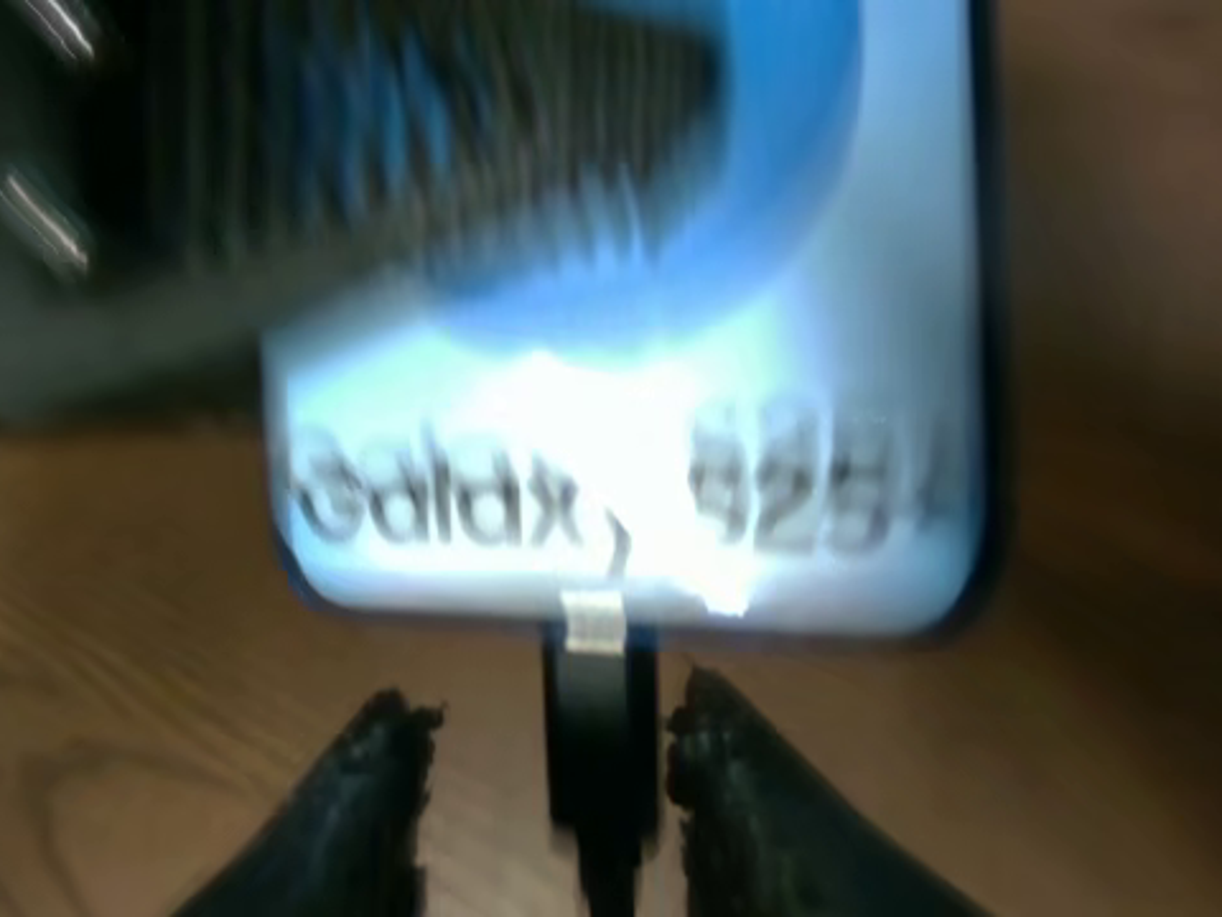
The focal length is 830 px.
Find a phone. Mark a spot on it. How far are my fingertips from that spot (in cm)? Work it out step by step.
Where the fingertips would meet: at (522, 758), depth ~ 9.5 cm
Phone: at (647, 429), depth ~ 7.6 cm
Ahead = object depth - fingertip depth = 7.6 - 9.5 = -1.9 cm
Right of the fingertips ~ 1.2 cm
Down from the fingertips ~ -3.7 cm
Total distance = sqrt(ahead**2 + right**2 + down**2) = sqrt((-1.9)**2 + 1.2**2 + (-3.7)**2) = 4.3 cm
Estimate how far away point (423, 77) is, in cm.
7.5
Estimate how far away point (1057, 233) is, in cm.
32.3
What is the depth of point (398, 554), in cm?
8.5
